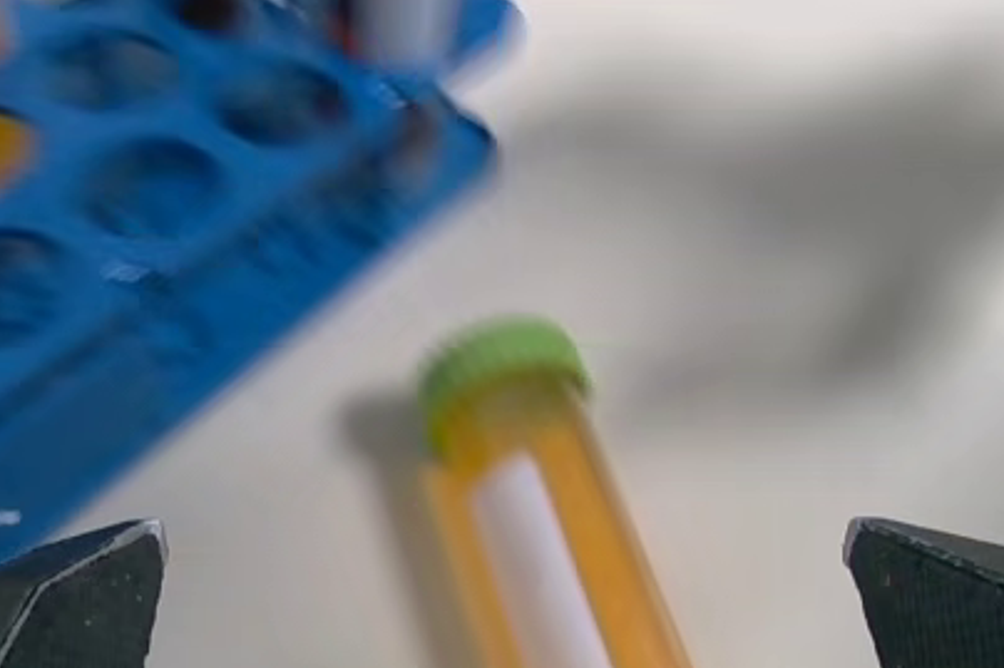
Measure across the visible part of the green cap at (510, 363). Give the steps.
Real size: about 3.2 cm
Edge pixels: (420, 391), (572, 345)
Apparent size = sqrt((572 - 420)^2 + (391 - 345)^2) = 159 px
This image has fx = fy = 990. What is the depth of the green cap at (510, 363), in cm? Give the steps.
Distance from the camera = focal length * real size / apparent size = 990 * 3.2 / 159 = 19.9 cm
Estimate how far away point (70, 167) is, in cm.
19.1
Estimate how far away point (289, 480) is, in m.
0.210
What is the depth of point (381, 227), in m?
0.243
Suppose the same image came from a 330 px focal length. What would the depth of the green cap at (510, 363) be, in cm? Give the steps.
Distance from the camera = focal length * real size / apparent size = 330 * 3.2 / 159 = 6.6 cm
